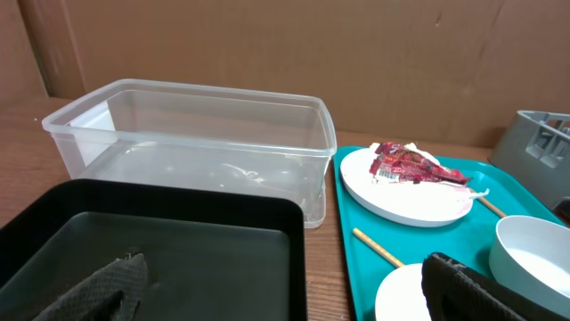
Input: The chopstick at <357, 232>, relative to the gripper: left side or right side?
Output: Confirmed: right.
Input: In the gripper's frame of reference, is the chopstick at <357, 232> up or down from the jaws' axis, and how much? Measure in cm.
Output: For the arm to point straight at the chopstick at <357, 232>, its up/down shift in gripper coordinates is 15.4 cm down.
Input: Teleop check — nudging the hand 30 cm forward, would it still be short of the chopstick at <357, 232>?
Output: No.
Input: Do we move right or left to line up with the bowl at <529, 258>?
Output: That's right.
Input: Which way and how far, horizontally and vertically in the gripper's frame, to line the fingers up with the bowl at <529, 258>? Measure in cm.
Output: The sideways and vertical offset from the gripper's axis to the bowl at <529, 258> is 28.0 cm right and 17.2 cm down.
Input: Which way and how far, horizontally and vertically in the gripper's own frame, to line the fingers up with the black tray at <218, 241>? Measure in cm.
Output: The in-plane displacement from the gripper axis to the black tray at <218, 241> amounts to 7.4 cm left and 14.6 cm down.
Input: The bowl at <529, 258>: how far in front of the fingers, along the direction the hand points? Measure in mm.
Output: About 177 mm.
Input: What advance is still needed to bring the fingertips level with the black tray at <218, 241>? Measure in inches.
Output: Still 6.9 in.
